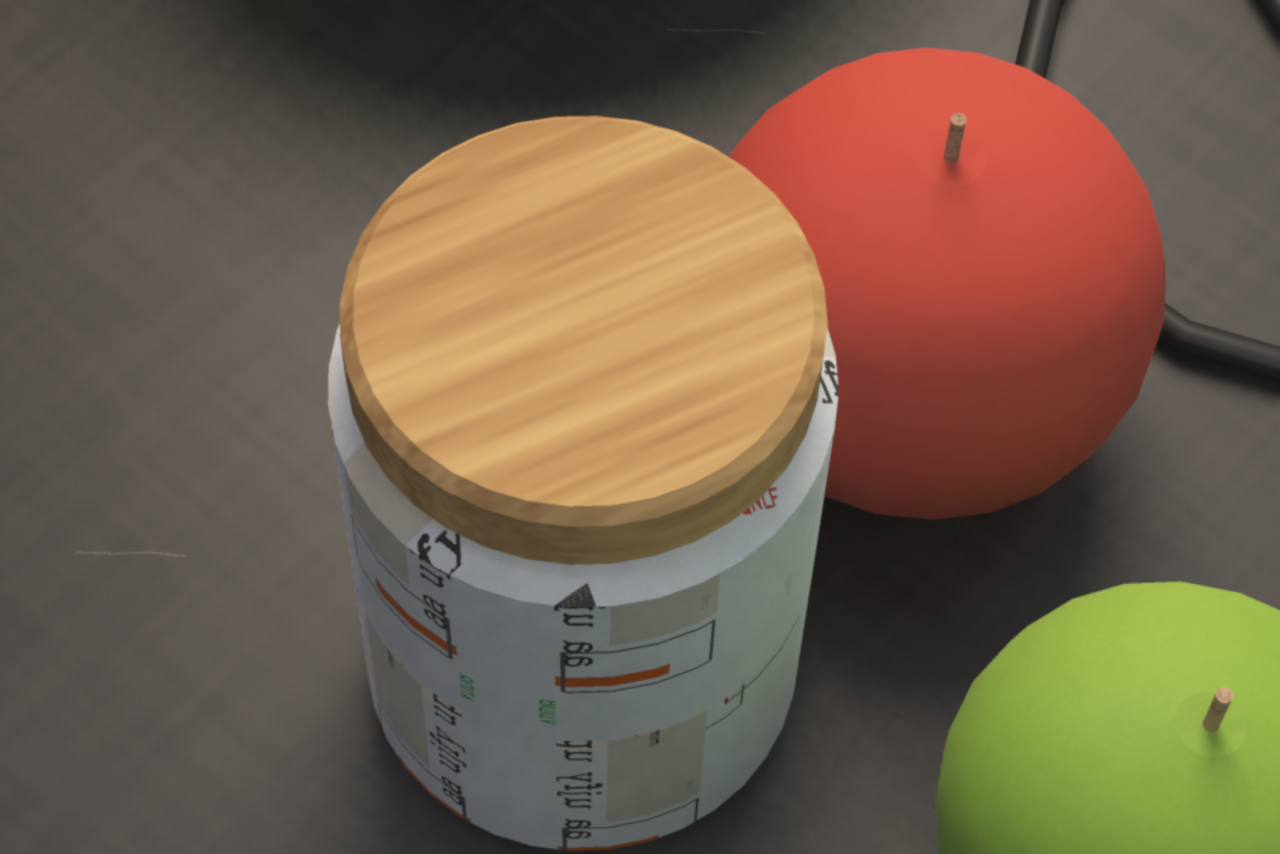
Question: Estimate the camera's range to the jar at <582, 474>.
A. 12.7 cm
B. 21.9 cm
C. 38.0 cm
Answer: C

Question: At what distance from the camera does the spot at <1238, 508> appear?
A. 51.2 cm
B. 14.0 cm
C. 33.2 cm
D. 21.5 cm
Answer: A

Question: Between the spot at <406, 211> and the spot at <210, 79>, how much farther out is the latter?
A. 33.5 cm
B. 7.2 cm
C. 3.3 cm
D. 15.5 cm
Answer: D

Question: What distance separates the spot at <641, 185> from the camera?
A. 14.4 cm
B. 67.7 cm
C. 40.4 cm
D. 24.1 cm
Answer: C

